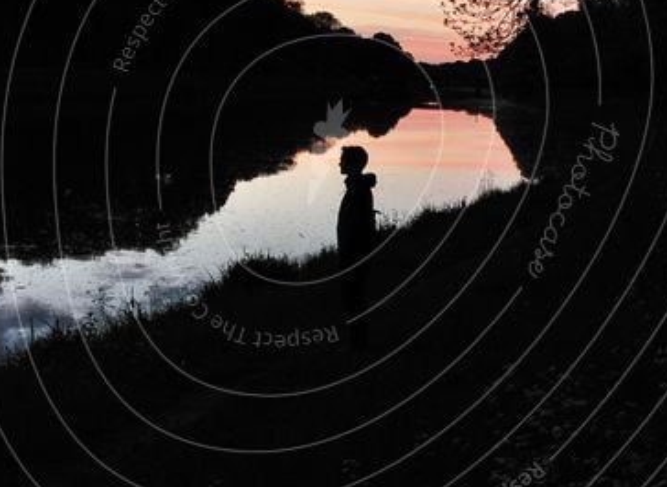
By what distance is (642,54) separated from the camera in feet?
154

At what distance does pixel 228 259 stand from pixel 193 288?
3.28 m

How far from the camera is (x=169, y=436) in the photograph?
10.9 meters

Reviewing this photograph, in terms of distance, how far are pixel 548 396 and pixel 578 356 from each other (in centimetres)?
107

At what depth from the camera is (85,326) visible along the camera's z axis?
17466 mm

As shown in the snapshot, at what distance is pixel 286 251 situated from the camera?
83.9 feet

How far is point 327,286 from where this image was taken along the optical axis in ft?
64.6

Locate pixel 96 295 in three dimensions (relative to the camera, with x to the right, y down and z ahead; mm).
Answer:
(-5080, 1112, 21199)

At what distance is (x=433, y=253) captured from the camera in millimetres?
21513

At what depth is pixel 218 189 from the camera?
3925cm

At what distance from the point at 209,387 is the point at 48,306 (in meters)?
8.40

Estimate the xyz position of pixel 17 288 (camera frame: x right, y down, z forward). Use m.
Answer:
(-6.97, 0.98, 21.81)

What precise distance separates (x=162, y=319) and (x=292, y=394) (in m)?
6.32

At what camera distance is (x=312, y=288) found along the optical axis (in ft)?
64.6

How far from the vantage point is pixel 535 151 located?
194 feet

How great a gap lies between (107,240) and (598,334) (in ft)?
63.0

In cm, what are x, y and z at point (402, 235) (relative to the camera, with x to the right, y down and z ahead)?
(176, -22, 2540)
